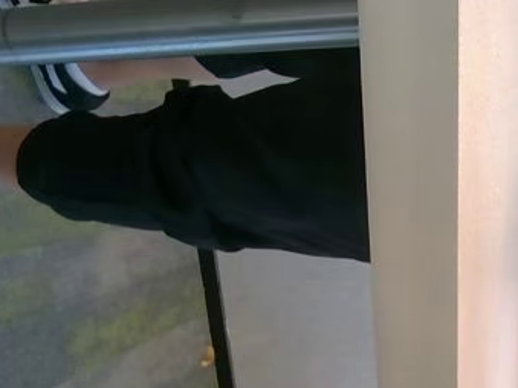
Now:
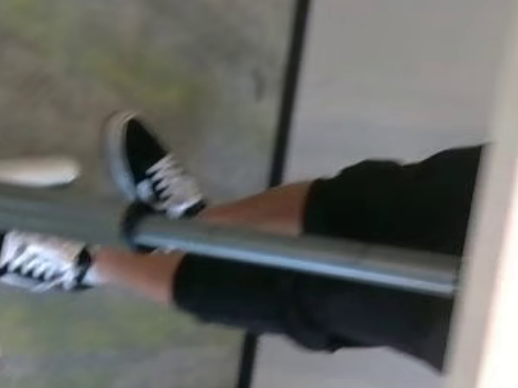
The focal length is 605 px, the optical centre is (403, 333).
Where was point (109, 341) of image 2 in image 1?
[29, 239]
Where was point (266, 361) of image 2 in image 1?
hidden
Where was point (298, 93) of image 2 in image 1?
out of view
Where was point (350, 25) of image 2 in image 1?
out of view
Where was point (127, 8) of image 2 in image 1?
out of view
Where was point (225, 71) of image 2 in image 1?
out of view
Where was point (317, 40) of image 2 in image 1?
out of view
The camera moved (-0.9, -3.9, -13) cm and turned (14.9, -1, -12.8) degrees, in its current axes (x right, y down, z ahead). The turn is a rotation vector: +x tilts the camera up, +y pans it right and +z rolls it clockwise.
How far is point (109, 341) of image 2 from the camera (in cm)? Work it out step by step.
In image 1: (29, 239)
Lens distortion: small
Corrected for the turn = (29, 239) rotated by (-14.9, 1, 12.8) degrees = (64, 319)
Parallax in x = 64 - 109 = -45 px
Pixels from centre = 64 - 403 = -339 px
Depth = (focal length · move right - pixels from centre · move ahead) / parallax = (605 · (-0.9) - (-339) · (-13)) / (-45) = (-544.5 - 4407) / (-45) = -4951.5 / (-45) = 110.0 cm
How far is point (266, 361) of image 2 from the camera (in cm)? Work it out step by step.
In image 1: hidden, so can't triangulate
Depth by eye ≈ 149.6 cm
